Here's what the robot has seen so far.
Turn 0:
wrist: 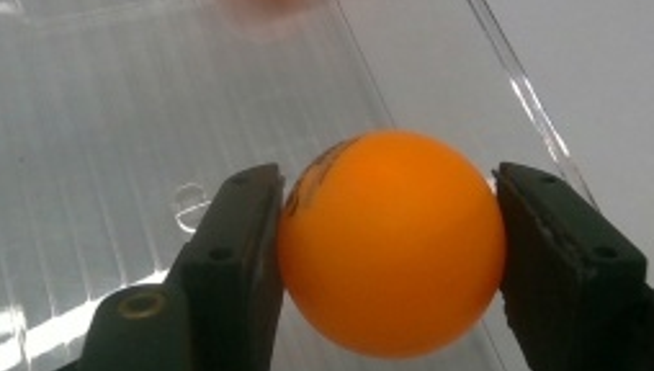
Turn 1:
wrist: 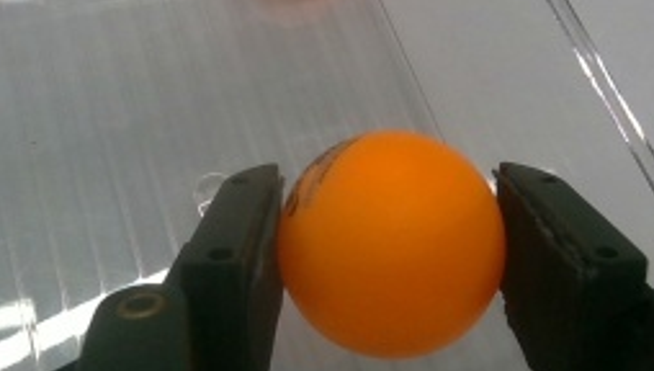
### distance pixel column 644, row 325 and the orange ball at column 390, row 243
Roughly 1.4 inches.

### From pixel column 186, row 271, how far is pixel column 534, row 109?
Roughly 6.4 inches.

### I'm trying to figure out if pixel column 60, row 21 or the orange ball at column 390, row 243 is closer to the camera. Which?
The orange ball at column 390, row 243.

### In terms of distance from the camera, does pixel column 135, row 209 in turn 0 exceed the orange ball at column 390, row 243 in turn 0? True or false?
True.

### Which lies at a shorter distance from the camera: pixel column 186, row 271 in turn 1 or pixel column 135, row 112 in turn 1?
Pixel column 186, row 271 in turn 1.

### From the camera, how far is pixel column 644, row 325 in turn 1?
Roughly 2.8 inches.

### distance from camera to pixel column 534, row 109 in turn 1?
Roughly 7.9 inches.

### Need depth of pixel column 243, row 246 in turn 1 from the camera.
Roughly 3.1 inches.

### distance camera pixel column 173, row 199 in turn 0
Roughly 7.2 inches.

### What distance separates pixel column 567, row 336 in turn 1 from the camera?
Roughly 2.9 inches.

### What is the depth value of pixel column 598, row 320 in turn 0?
Roughly 2.8 inches.

